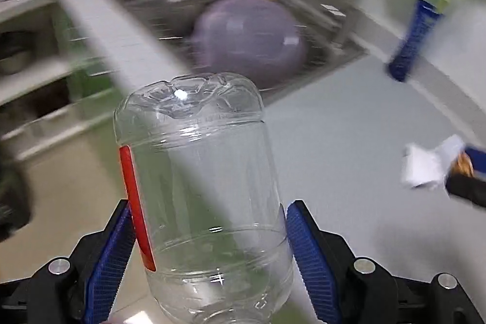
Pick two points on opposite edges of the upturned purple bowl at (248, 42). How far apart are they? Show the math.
Real size: about 21.5 cm
Opposite edges: (195, 22), (306, 56)
Apparent size = sqrt((306 - 195)^2 + (56 - 22)^2) = 116 px
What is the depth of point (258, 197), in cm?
10.0
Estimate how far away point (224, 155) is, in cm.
9.7
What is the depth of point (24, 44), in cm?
100.3
